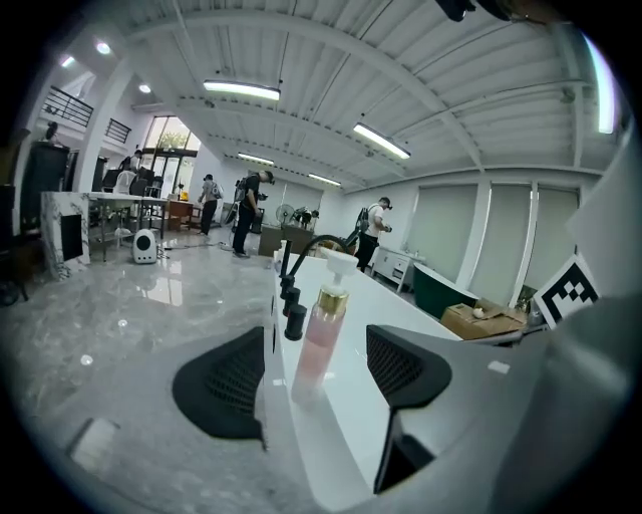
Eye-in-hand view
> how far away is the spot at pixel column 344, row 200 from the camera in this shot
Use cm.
651.3 cm
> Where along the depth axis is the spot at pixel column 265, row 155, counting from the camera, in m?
4.256 m
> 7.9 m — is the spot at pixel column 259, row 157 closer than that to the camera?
yes
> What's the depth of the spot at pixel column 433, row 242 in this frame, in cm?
307.0 cm
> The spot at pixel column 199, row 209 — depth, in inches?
146.3 in
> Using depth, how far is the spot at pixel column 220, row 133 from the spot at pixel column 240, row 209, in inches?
125.6 in
